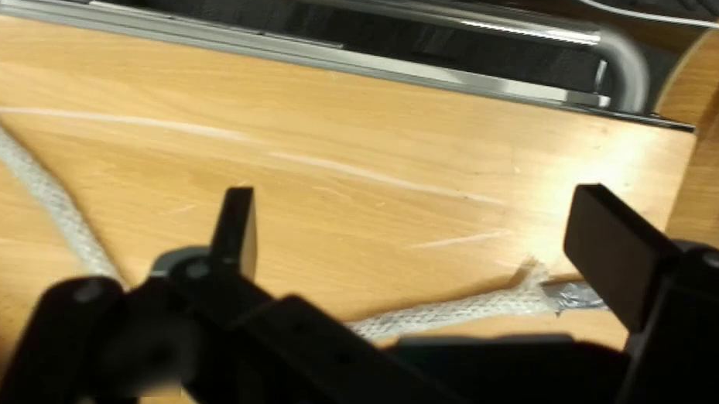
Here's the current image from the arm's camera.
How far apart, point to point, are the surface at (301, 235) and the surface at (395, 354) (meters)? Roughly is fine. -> 0.34
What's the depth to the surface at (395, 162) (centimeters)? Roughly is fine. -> 41
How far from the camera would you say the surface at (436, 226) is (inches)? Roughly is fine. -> 17
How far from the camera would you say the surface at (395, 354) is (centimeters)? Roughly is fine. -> 9
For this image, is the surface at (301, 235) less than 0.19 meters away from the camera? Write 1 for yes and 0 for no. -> 0
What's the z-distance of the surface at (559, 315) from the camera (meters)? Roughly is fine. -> 0.46
